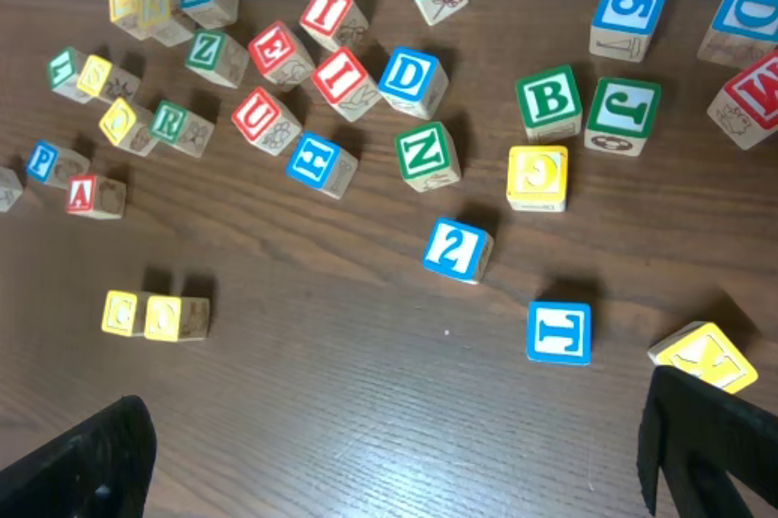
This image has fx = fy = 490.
Looking at this image, which object is farther from the gripper's fingertips: the blue-edged cube at column 322, row 165 or the blue-faced cube at column 559, row 320?
blue-edged cube
Image-space vertical direction of the blue-edged cube at column 322, row 165 relative to the yellow cube at column 696, row 350: up or down?
up
Horizontal direction for moving the yellow cube at column 696, row 350 to the blue-faced cube at column 559, row 320? (left/right)
left
